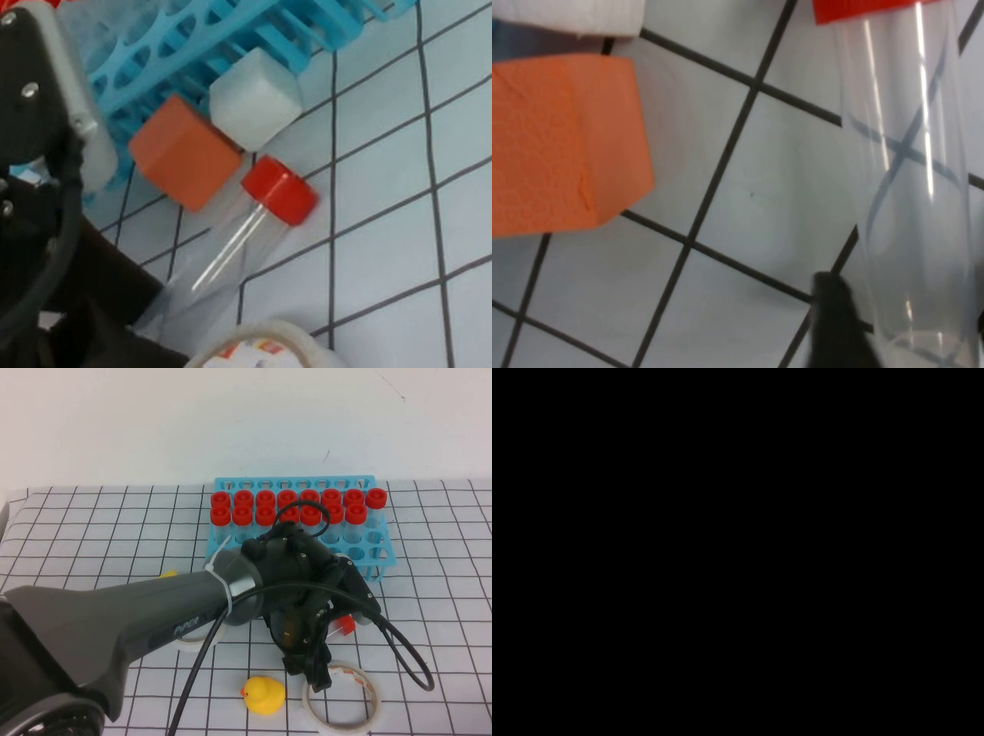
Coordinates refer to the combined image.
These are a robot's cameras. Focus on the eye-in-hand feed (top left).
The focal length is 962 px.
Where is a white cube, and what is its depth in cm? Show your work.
Position in the image: (254, 106)
Edges: (221, 130), (288, 71)
Apparent span = sqrt((288 - 221)^2 + (130 - 71)^2) = 89 px
True span ≈ 4.3 cm
Distance = focal length * true span / apparent span = 962 * 4.3 / 89 = 46.5 cm
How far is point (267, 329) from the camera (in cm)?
35.1
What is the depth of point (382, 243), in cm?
35.9
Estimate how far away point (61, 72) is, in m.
0.321
